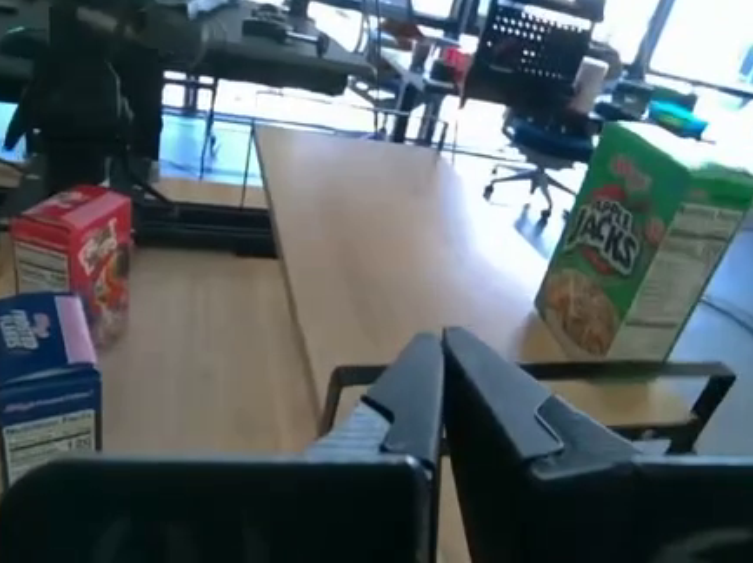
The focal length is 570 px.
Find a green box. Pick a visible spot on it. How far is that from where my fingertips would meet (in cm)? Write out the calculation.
Where the fingertips would meet: at (447, 345), depth ≈ 10.9 cm
Green box: at (642, 242), depth ≈ 26.5 cm
Forward = object depth − fingertip depth = 26.5 − 10.9 = 15.6 cm
Right of the fingertips ≈ 10.7 cm
Down from the fingertips ≈ -2.2 cm
Total distance = √(forward² + right² + down²) = √(15.6² + 10.7² + (-2.2)²) = 19.0 cm
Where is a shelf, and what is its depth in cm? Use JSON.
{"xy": [381, 223], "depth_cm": 41.7}
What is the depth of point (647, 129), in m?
0.287
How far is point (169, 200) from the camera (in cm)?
63.0
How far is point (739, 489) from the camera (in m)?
0.035
